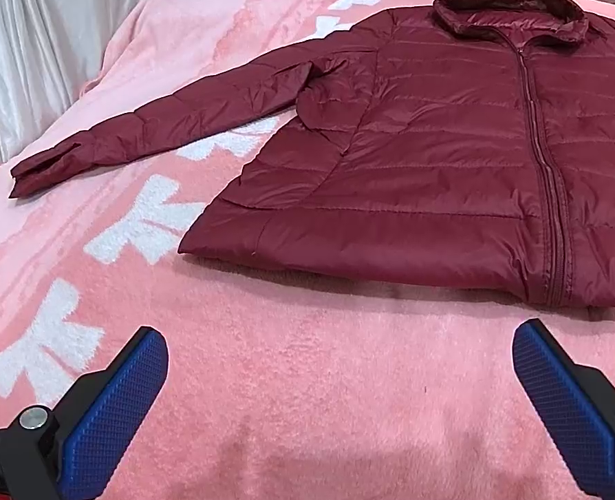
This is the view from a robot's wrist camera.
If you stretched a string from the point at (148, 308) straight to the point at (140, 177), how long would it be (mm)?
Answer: Roughly 175 mm.
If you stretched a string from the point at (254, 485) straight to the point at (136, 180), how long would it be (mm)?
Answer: Roughly 319 mm.
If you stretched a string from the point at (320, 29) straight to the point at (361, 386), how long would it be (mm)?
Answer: Roughly 582 mm.
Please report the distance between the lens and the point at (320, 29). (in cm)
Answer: Roughly 61.9 cm.
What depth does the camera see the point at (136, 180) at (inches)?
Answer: Roughly 15.9 in.
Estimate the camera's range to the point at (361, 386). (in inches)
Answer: Roughly 8.9 in.
